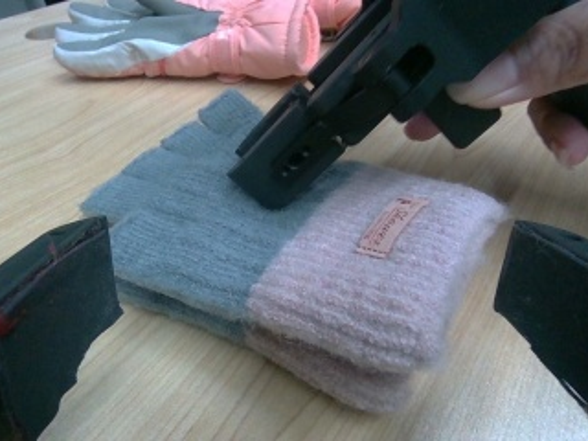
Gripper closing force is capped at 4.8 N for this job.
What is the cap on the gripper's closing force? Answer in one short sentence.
The closing force is capped at 4.8 N.
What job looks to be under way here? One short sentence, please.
Someone seems to be using a hand-held black gripper to handle a pair of folded knit gloves.
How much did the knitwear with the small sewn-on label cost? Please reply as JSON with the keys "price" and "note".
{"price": null, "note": "The price can't be told from the photo."}
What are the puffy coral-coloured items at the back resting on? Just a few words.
On the wooden-looking tabletop.
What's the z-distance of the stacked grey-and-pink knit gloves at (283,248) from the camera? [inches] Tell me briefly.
I'd say 5.2 in.
